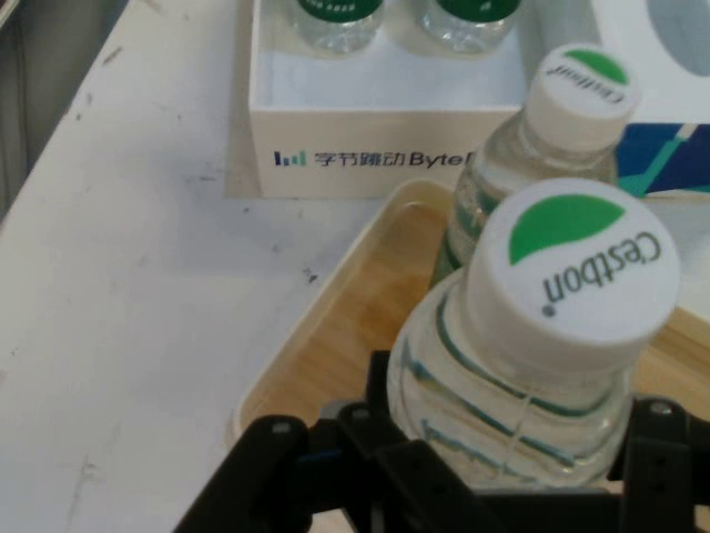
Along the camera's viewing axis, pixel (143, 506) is 32.5 cm out.
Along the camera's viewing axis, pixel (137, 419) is 34.5 cm out.
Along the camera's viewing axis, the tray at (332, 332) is 36.6 cm out.
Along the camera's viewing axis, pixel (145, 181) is 41.4 cm out.
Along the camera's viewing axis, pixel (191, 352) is 36.2 cm out.
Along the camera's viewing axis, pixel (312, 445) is 13.6 cm out.
